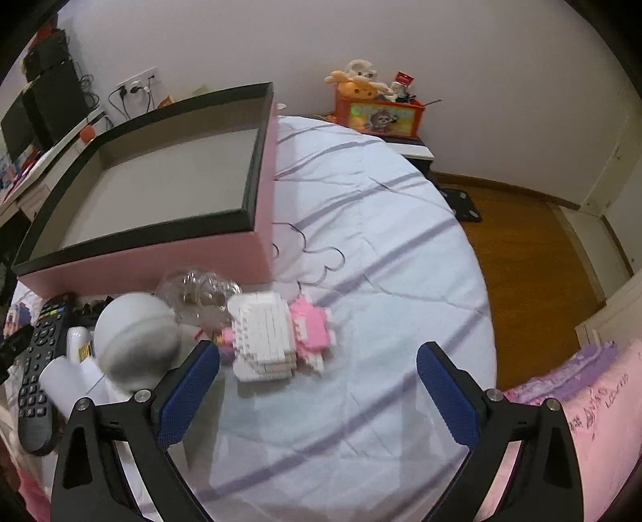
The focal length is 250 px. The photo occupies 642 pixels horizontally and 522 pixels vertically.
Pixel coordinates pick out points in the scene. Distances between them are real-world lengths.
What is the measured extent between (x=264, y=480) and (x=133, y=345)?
0.297 feet

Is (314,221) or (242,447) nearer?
(242,447)

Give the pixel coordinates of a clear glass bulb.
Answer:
(197,294)

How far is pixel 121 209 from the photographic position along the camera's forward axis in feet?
0.63

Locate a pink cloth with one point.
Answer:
(594,406)

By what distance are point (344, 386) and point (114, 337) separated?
0.11 m

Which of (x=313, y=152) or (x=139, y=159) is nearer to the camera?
(x=313, y=152)

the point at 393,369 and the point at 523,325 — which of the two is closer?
the point at 393,369

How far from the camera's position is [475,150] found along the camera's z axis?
110.0cm

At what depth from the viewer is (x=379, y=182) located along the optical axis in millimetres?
200

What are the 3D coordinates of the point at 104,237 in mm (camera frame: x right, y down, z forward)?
(-124, -22, 104)

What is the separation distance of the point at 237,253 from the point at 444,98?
4.261 feet

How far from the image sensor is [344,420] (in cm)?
11.0

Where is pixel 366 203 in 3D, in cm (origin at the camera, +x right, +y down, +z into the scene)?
(4.0, -5.6, 18.6)

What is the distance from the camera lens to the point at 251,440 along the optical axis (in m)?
0.10

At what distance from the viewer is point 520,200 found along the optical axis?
1.32 meters

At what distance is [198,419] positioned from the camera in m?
0.11

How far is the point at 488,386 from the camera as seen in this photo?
4.53 inches

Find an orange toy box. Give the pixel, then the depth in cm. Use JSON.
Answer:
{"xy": [381, 115], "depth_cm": 75.8}

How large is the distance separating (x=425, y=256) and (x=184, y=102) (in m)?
0.32
